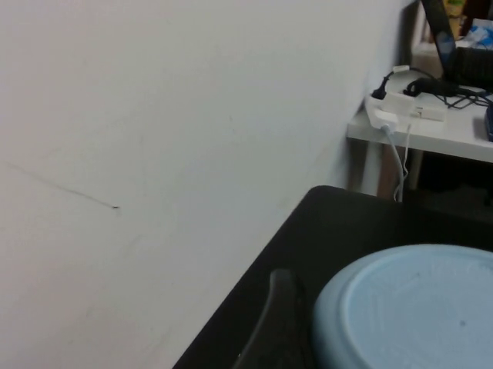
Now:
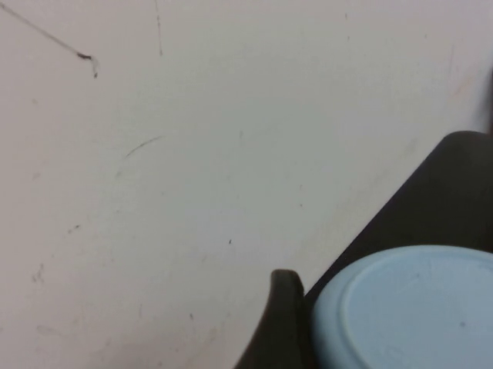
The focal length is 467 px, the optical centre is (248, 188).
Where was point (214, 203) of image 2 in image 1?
[171, 271]
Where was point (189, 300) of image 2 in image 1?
[157, 326]
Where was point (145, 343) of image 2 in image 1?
[136, 353]
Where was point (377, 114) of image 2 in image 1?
[262, 194]
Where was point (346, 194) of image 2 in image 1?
[245, 246]
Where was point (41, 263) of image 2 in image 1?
[97, 316]
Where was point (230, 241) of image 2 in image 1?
[179, 290]
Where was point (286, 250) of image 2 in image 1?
[209, 289]
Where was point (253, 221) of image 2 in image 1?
[191, 276]
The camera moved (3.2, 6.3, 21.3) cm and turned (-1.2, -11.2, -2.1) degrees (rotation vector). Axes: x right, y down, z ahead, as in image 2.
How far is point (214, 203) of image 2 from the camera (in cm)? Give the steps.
Match in image 1: (171, 271)
Lens distortion: small
With the camera's turn undone = (171, 271) rotated by (1.2, 11.2, 2.1) degrees = (260, 259)
Disparity in y = 259 - 203 = 56 px
Pixels from centre = 259 - 188 = 71 px
Depth = (focal length · move down - pixels from centre · move ahead) / disparity = (467 · 6.3 - 71 · 21.3) / 56 = (2942.1 - 1512.3) / 56 = 1429.8 / 56 = 25.5 cm
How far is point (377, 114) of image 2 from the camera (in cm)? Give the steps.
Match in image 1: (262, 194)
Lens distortion: small
With the camera's turn undone = (262, 194) rotated by (1.2, 11.2, 2.1) degrees = (355, 186)
Disparity in y = 186 - 114 = 72 px
Pixels from centre = 186 - 188 = -2 px
Depth = (focal length · move down - pixels from centre · move ahead) / disparity = (467 · 6.3 - (-2) · 21.3) / 72 = (2942.1 - (-42.6)) / 72 = 2984.7 / 72 = 41.5 cm
